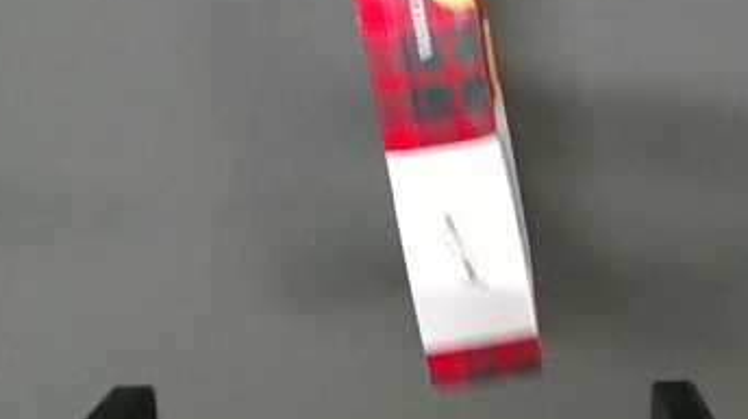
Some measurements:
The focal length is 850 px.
[request] Sideways and up-down adjustment to point the claw at the red cookie box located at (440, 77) in m? A rough figure will do. Return JSON. Count right and up as positive.
[reply] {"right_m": 0.01, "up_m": 0.05}
[request] If the end effector travels 0.08 m straight along where it's pointed, does it stop short of the red cookie box? Return JSON.
[reply] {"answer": true}
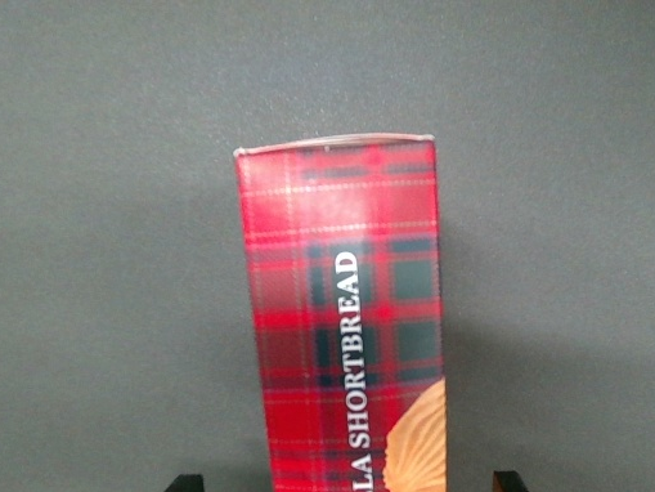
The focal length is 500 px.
[request] Sideways and up-down adjustment to point the claw at the plaid box located at (351, 361) in m? A rough figure will do. Return JSON. Use signs: + is right and up.
[reply] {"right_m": 0.01, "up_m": 0.05}
